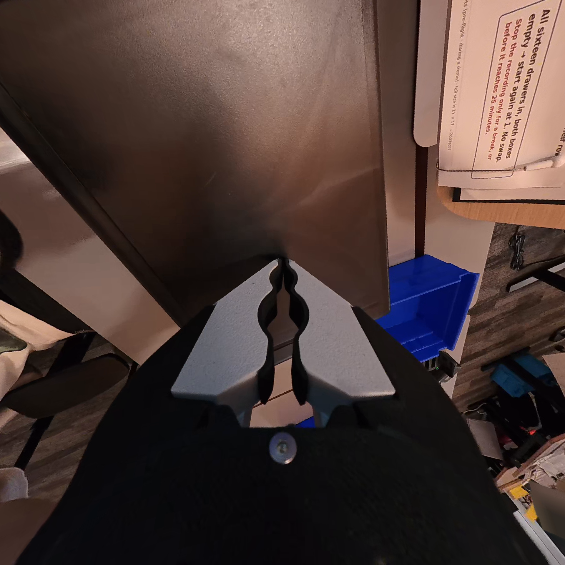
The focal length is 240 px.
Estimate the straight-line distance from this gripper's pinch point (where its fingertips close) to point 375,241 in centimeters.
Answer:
6.9

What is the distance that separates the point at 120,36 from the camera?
8.6 centimetres

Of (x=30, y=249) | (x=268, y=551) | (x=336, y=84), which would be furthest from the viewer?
(x=30, y=249)

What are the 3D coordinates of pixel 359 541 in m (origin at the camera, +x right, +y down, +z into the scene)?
(0.012, 0.042, 0.038)

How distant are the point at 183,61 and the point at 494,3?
25.3 cm

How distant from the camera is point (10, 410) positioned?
1.570 ft

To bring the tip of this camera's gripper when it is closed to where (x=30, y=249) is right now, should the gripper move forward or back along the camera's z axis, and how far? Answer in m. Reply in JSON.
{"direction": "forward", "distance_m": 0.150}

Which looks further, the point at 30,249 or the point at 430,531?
the point at 30,249

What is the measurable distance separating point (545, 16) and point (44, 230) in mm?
521

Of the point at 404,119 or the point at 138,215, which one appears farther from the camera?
the point at 404,119

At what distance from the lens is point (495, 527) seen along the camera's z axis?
43 millimetres

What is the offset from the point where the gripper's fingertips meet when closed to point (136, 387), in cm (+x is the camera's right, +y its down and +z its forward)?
(-4.0, 4.3, -8.8)

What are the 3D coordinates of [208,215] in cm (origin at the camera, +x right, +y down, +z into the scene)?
(-4.0, -3.6, 12.7)

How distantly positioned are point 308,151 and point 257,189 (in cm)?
3.3

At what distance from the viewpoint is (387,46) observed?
281 mm

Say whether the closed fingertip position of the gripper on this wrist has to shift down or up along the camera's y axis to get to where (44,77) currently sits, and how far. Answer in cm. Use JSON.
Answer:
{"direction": "up", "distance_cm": 6.0}

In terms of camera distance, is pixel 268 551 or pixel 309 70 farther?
pixel 309 70

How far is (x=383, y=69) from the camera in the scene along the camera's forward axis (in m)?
0.29

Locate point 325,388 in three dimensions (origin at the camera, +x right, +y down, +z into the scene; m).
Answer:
(0.012, 0.030, 0.067)

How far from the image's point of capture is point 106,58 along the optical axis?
87 mm

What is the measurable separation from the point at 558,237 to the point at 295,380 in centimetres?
258.4

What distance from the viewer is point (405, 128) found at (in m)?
0.34

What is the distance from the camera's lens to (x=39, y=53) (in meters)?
0.08

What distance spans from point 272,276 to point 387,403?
7.3 centimetres

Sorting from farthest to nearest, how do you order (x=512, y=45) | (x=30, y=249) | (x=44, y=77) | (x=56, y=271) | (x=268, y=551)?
(x=56, y=271)
(x=30, y=249)
(x=512, y=45)
(x=44, y=77)
(x=268, y=551)

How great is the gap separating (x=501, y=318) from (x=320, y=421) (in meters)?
2.89

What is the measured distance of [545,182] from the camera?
0.23 meters
